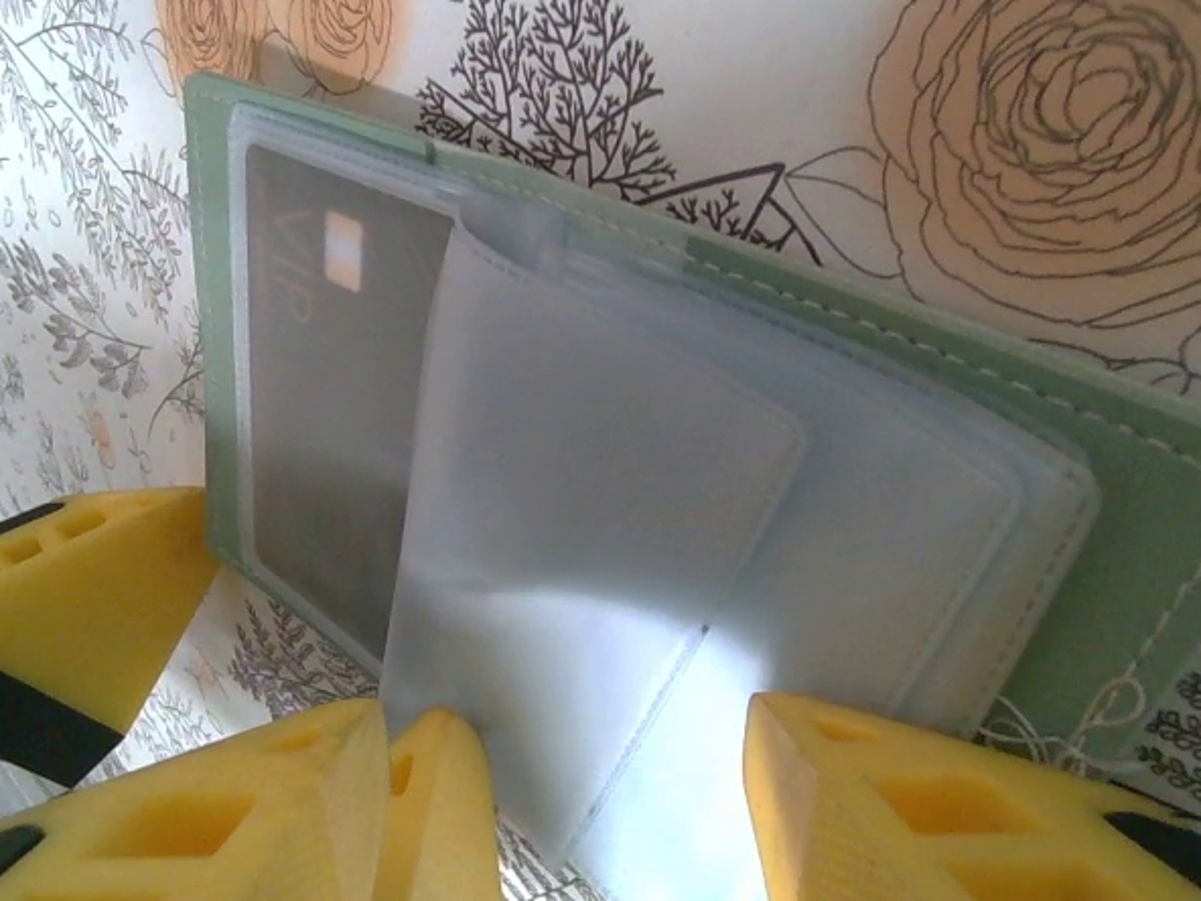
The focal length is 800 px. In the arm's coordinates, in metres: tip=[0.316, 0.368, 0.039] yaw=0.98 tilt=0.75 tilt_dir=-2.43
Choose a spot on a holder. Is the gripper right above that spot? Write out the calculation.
Holder: pixel (1120, 532)
Spot straight below the gripper: (647, 674)
Gap right in the picture ≈ 0.048 m
Gap up in the picture ≈ 0.030 m
Picture right, in the arm's axes = (cos(yaw), sin(yaw)) = (cos(0.98), sin(0.98)) = (0.557, 0.830)
Picture up, in the arm's axes = (-sin(yaw), cos(yaw)) = (-0.830, 0.557)
Move = gap right × picture right + gap up × picture up = 0.048 × (0.557, 0.830) + 0.030 × (-0.830, 0.557) = (0.002, 0.057) m
New position = tip + move = (0.316, 0.368) + (0.002, 0.057) = (0.318, 0.425) m
Distance to move = √(0.002² + 0.057²) = 0.057 m
Lined up (within 0.02 m)? 0.057 ≥ 0.02, so no
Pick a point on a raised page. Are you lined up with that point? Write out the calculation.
Raised page: pixel (573, 552)
Spot straight below the gripper: (647, 674)
Gap right in the picture ≈ -0.009 m
Gap up in the picture ≈ 0.016 m
Picture right, in the arm's axes = (cos(yaw), sin(yaw)) = (cos(0.98), sin(0.98)) = (0.557, 0.830)
Picture up, in the arm's axes = (-sin(yaw), cos(yaw)) = (-0.830, 0.557)
Move = gap right × picture right + gap up × picture up = -0.009 × (0.557, 0.830) + 0.016 × (-0.830, 0.557) = (-0.018, 0.001) m
New position = tip + move = (0.316, 0.368) + (-0.018, 0.001) = (0.298, 0.369) m
Distance to move = √((-0.018)² + 0.001²) = 0.018 m
Lined up (within 0.02 m)? 0.018 < 0.02, so yes
